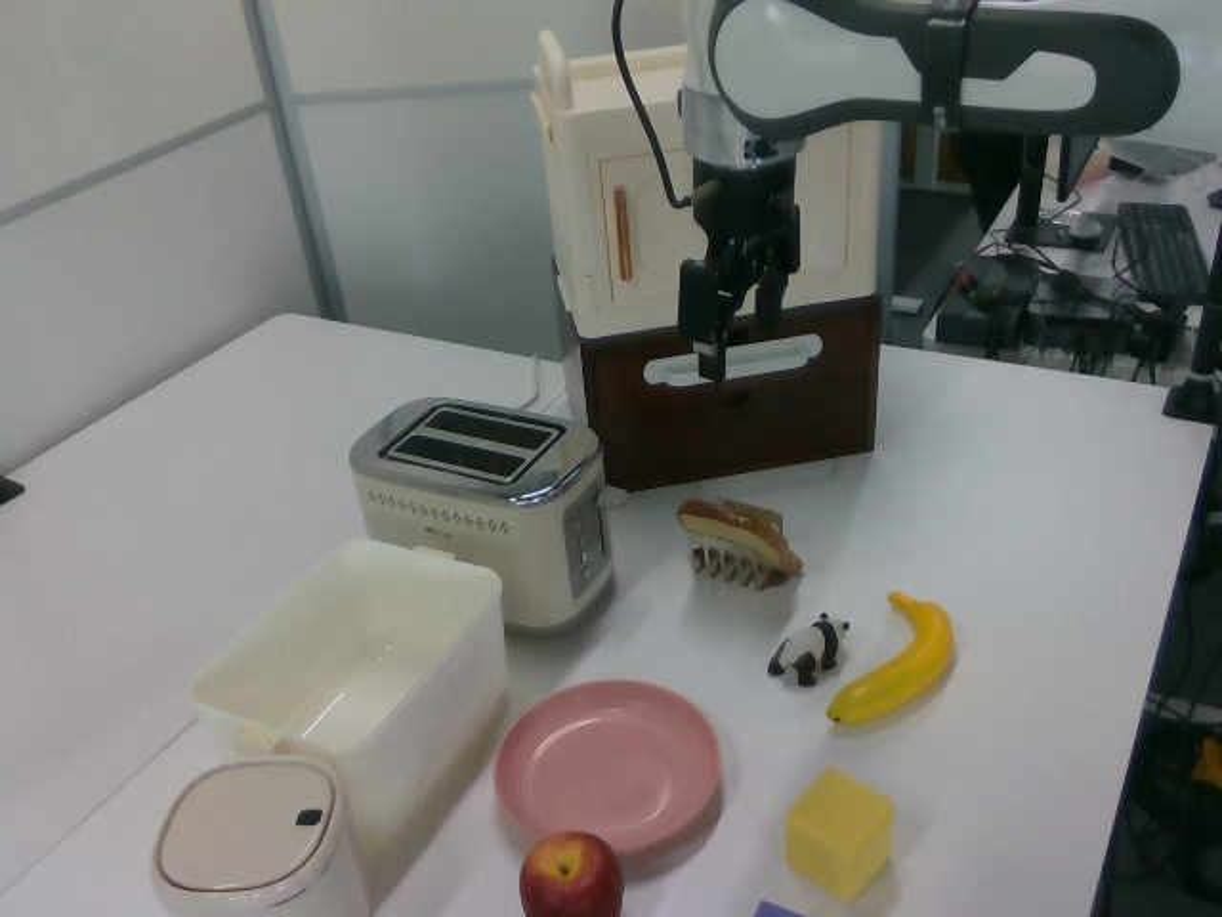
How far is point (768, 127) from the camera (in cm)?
69.1
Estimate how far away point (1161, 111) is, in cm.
59.3
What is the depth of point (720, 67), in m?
0.681
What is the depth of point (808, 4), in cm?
64.3
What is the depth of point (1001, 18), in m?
0.603
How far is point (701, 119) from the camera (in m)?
0.809
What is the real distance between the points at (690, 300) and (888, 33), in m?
0.272
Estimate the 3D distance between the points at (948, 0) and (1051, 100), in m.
0.164
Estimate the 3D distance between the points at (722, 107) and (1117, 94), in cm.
27.9
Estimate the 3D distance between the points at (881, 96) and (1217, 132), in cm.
17.2
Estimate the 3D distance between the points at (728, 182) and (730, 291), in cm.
9.0
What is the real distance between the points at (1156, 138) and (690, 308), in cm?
34.1
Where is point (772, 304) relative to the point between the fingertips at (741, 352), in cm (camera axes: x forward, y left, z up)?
1.2, -2.6, 4.0
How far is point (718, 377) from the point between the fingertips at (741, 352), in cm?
5.0
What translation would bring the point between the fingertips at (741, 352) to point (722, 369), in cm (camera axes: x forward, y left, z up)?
-4.4, 2.0, -1.7
